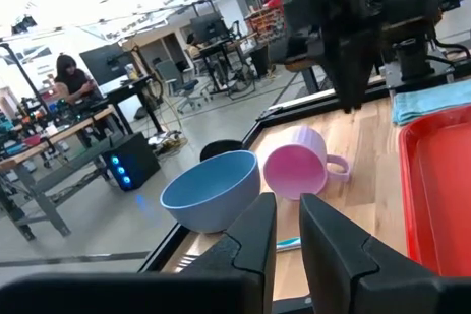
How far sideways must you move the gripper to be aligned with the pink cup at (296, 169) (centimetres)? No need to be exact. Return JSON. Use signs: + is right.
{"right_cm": 4}
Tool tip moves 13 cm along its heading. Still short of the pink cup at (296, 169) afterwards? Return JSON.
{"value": true}
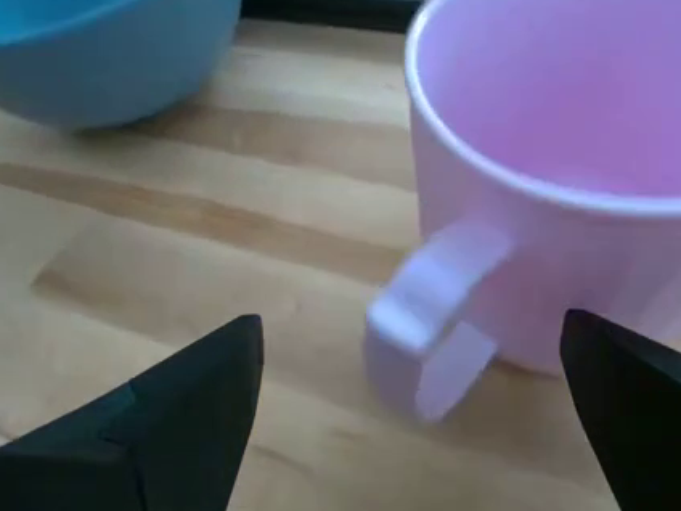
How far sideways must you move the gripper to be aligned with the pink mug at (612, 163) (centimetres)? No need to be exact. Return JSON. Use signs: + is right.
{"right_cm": 7}
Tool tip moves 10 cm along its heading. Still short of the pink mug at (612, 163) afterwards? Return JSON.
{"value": false}
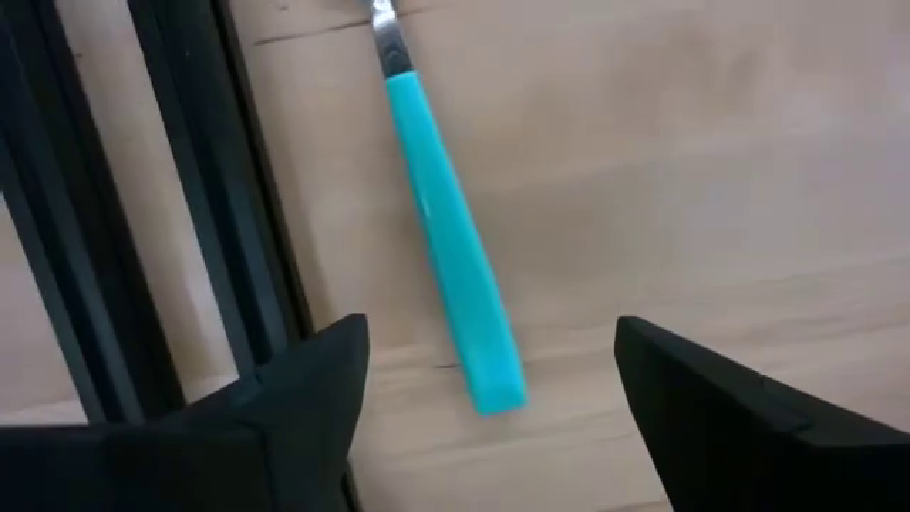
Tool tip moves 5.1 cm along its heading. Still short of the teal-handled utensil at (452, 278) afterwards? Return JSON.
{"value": false}
